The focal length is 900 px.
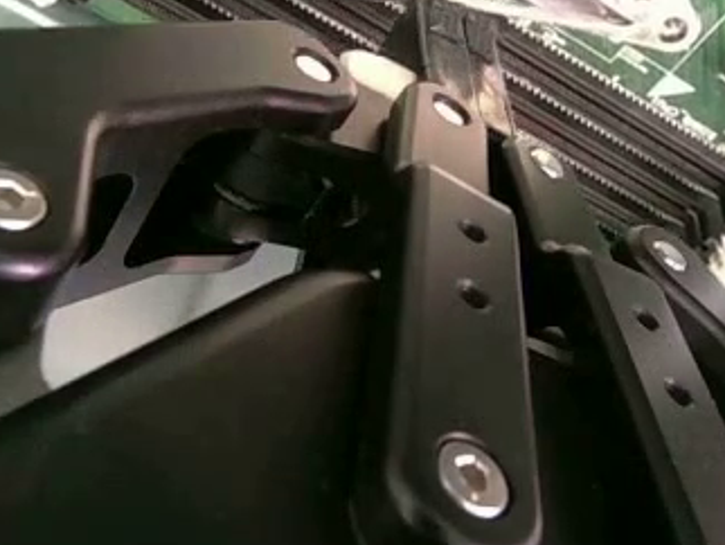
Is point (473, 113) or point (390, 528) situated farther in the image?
point (473, 113)

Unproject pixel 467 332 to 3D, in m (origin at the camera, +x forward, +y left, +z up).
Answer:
(0.084, -0.010, -0.006)

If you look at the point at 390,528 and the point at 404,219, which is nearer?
the point at 390,528

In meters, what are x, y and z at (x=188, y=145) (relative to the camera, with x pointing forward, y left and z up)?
(0.102, 0.020, 0.015)

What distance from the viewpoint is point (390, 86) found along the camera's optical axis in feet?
0.440

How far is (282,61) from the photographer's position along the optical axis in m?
0.114

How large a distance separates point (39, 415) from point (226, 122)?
1.86 inches

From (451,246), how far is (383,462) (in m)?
0.032

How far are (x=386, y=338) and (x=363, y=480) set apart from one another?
0.017 metres

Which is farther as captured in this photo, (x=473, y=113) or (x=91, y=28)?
(x=473, y=113)

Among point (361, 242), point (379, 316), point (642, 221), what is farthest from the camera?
point (642, 221)

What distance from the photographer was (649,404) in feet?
0.291

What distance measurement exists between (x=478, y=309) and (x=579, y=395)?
0.055ft

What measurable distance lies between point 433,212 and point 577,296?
0.022 meters

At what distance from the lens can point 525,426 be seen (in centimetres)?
7.8

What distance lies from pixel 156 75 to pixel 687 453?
6.7cm

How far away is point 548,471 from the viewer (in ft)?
0.279

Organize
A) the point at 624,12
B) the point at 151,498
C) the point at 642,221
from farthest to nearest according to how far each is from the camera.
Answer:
1. the point at 642,221
2. the point at 624,12
3. the point at 151,498

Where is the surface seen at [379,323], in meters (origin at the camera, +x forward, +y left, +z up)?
(0.087, -0.002, -0.005)

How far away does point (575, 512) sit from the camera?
82mm

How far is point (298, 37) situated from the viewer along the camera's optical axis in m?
0.121

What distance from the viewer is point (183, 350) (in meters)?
0.076

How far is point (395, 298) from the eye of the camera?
0.086m
